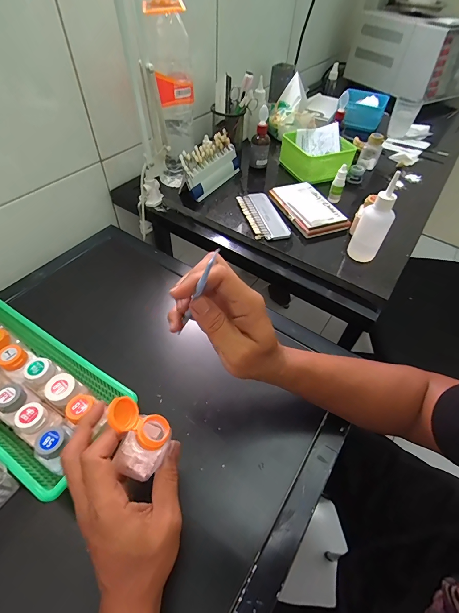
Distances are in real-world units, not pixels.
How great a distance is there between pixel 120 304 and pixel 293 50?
42.00 inches

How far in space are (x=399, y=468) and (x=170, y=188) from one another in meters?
0.71

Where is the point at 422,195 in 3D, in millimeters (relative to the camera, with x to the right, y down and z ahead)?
(441, -254, 695)

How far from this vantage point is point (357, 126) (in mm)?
917

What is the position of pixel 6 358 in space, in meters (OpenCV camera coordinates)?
(-0.275, 0.064, 0.375)

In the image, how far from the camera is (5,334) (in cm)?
40.3

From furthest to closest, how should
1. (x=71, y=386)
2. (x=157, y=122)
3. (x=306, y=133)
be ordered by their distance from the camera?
(x=306, y=133)
(x=157, y=122)
(x=71, y=386)

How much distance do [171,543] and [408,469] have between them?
43.2 centimetres

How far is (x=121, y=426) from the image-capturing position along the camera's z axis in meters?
0.26

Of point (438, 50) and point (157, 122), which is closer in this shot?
point (157, 122)

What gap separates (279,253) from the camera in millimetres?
545

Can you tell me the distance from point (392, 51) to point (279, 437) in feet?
4.37

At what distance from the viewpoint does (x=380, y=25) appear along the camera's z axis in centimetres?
108.2

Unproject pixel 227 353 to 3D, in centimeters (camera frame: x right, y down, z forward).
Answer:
(-0.1, 4.3, 28.3)

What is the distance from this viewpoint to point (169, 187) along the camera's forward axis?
2.303ft

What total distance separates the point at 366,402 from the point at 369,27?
4.571ft

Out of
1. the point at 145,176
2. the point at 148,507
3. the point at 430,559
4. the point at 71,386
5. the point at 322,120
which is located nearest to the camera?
the point at 148,507

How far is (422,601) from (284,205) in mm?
639

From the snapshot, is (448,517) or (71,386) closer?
(71,386)

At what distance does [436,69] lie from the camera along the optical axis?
1.06 m

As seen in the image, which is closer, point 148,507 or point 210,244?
point 148,507

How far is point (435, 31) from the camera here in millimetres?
990

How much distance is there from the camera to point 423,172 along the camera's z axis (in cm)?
76.7
